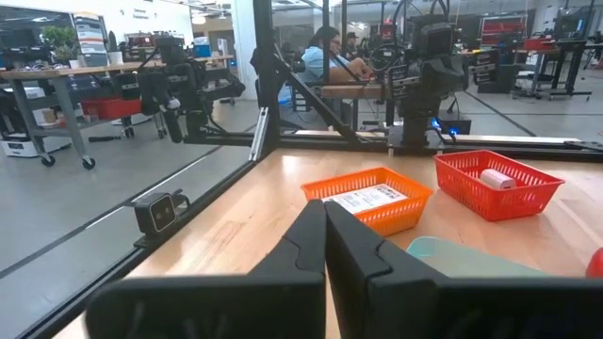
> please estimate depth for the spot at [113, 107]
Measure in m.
It's 3.270 m away.
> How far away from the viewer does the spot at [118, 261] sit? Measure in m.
The camera is 0.389 m from the spot at [118, 261].
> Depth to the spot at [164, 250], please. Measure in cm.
About 40.8 cm.
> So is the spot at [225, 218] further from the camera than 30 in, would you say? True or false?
False.
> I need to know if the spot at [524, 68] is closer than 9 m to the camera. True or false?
True.
